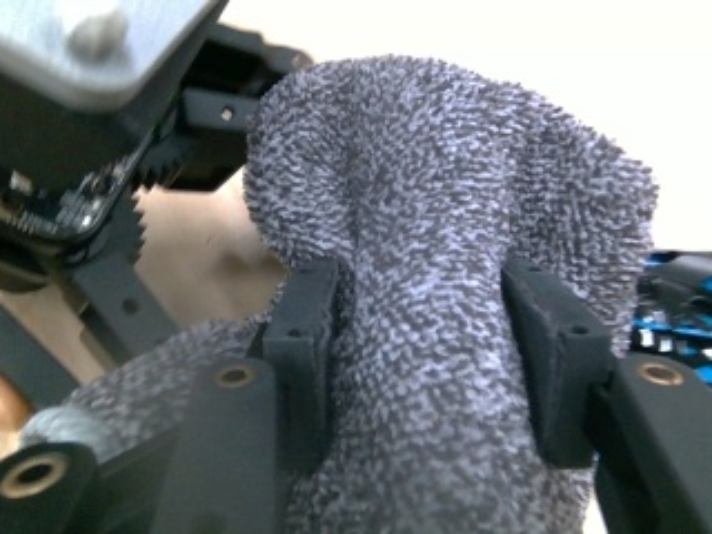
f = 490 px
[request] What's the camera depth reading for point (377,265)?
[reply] 88 millimeters.
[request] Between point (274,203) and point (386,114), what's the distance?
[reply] 29 millimeters.
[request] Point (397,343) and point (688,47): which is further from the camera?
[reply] Point (688,47).
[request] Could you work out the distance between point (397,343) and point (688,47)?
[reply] 224 millimeters.
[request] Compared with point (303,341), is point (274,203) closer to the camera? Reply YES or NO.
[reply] NO.
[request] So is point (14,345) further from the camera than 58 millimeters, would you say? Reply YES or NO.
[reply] YES.
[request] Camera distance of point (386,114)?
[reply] 99 millimeters.
